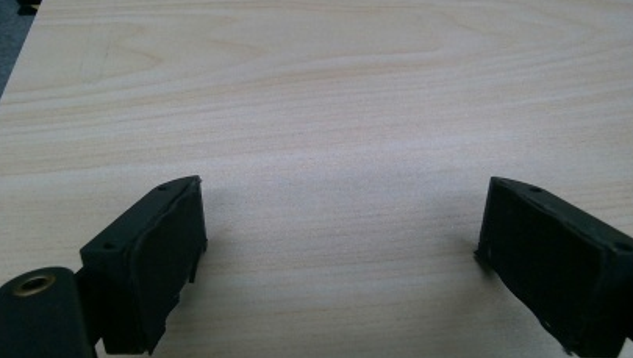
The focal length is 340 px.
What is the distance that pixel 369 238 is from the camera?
0.344ft

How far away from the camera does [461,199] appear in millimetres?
111

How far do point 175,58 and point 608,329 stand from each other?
15.7 cm

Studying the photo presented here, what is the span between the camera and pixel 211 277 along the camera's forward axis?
0.328 ft

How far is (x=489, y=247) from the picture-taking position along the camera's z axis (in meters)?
0.093

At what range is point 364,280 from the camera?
0.326 ft

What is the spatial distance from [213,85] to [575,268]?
12.5cm

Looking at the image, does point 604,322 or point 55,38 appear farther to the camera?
point 55,38

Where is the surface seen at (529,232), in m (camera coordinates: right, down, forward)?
(0.047, 0.012, 0.075)

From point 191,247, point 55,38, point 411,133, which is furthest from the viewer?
point 55,38

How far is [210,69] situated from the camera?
13.7 cm

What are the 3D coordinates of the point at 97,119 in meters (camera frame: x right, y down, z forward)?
(-0.082, -0.022, 0.126)

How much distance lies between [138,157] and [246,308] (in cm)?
6.6

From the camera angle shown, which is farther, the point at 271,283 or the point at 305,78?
the point at 305,78

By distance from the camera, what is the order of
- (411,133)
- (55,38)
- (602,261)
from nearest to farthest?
(602,261)
(411,133)
(55,38)

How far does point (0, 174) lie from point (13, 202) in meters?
0.014

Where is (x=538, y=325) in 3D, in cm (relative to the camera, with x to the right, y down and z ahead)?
(6.1, 4.1, 9.4)

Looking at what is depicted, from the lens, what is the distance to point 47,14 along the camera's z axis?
153mm

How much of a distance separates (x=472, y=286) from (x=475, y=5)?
0.127 metres

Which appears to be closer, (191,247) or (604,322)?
(604,322)

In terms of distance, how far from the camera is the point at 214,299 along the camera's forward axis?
9.7 cm

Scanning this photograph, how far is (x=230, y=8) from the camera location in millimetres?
154

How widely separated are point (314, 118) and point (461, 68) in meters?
0.064
